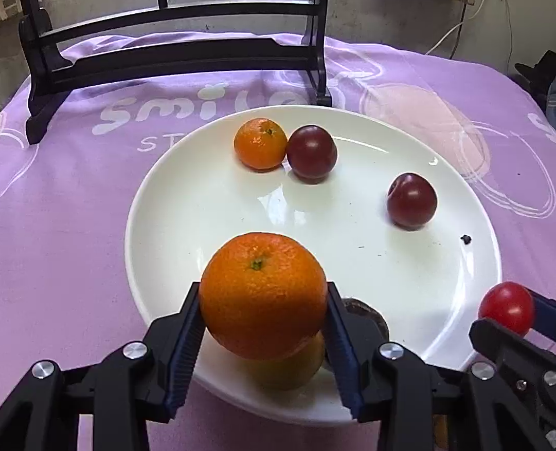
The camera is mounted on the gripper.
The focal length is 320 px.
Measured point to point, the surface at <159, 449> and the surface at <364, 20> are 42.8 inches apart.
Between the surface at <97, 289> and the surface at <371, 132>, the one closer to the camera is the surface at <97, 289>.
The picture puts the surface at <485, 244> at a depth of 7.7 inches.
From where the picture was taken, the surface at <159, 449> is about 5.1 inches away.
